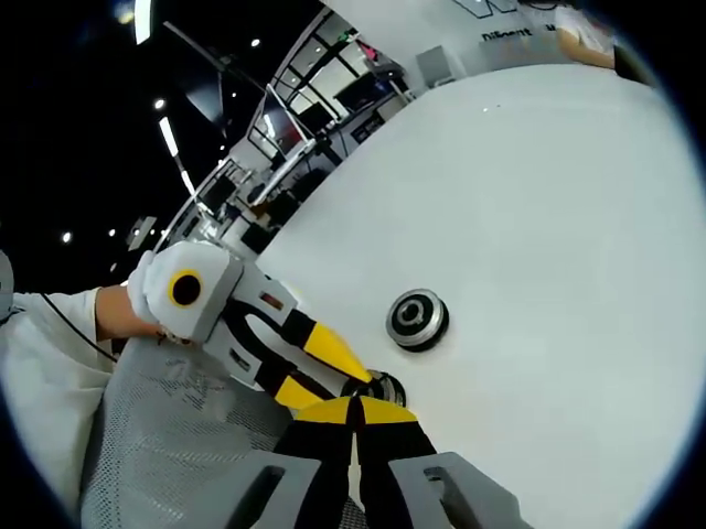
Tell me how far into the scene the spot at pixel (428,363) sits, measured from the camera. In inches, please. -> 5.6 inches
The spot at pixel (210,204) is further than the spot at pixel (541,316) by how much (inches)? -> 110.4 inches
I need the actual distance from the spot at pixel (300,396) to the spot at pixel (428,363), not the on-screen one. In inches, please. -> 3.4 inches
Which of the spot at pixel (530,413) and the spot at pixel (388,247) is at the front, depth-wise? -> the spot at pixel (530,413)
